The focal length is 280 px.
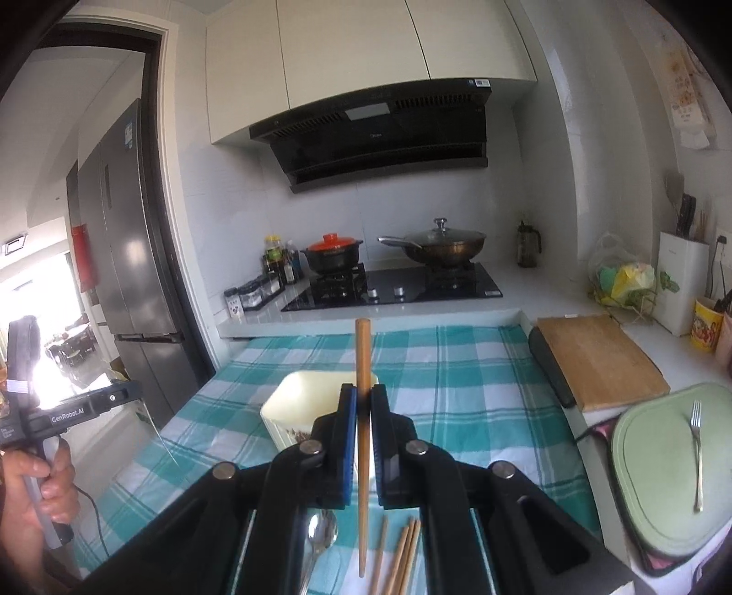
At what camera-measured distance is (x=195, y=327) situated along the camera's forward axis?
906 millimetres

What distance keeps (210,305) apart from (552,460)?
3.560ft

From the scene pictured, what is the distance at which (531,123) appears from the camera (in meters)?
0.729

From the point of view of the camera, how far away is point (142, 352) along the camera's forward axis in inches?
44.44

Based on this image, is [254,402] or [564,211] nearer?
[254,402]

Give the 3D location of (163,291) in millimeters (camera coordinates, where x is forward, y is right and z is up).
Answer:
(892, -767, 99)

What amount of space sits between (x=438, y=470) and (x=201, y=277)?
1.038 meters

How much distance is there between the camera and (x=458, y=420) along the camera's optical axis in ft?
1.490

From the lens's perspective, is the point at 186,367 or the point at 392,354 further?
the point at 186,367

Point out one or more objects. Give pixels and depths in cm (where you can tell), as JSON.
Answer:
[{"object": "wooden cutting board", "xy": [595, 362], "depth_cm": 38.1}, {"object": "fork", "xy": [696, 433]}, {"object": "cream holder", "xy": [298, 403], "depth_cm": 46.6}, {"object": "fridge", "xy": [133, 275], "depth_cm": 92.6}, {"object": "spoon", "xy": [320, 536], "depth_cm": 28.2}, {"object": "wooden chopstick", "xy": [364, 362]}]

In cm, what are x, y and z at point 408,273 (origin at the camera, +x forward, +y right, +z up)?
(115.6, 19.5, 18.1)

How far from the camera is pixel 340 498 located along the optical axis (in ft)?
0.199

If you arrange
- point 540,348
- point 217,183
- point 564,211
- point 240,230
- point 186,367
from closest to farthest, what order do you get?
point 540,348 → point 564,211 → point 217,183 → point 186,367 → point 240,230

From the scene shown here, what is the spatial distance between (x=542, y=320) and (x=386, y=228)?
866 mm

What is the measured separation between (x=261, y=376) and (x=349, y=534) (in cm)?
50.0

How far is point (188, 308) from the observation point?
87.9 centimetres

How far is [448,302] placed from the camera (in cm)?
81.7

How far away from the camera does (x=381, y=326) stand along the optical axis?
2.649 ft
